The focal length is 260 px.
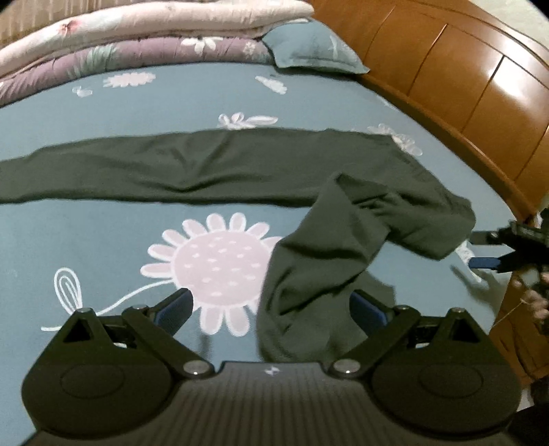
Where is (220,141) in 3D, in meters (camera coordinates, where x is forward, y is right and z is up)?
(0.366, -0.078, 0.135)

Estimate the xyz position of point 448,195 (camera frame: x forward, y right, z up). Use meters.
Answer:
(0.426, 0.358, 0.071)

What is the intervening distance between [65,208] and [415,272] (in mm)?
442

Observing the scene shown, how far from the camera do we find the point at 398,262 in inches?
11.63

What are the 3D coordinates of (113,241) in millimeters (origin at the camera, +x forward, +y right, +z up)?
(223, -160, -11)

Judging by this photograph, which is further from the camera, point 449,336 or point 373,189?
point 373,189

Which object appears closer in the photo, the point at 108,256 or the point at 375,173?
the point at 108,256

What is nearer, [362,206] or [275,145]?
[362,206]

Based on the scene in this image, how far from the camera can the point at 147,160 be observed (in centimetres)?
30.8

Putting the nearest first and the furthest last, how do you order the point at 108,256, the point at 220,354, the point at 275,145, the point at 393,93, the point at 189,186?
the point at 220,354 < the point at 108,256 < the point at 189,186 < the point at 275,145 < the point at 393,93

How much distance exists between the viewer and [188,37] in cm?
62.8

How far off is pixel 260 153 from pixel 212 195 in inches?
4.76

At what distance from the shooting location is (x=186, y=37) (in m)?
0.626

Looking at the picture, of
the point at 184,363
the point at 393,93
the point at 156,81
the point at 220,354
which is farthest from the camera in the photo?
the point at 393,93

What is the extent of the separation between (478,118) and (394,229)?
70.2 centimetres

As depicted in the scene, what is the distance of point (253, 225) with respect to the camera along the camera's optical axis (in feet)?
0.925

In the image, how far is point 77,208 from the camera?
0.769 feet

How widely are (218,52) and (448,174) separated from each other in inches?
31.15

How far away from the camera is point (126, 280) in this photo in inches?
7.94

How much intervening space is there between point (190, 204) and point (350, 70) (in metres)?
0.926

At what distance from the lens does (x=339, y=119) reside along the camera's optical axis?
1.836ft

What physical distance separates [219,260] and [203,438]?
0.690ft

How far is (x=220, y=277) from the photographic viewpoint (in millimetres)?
230
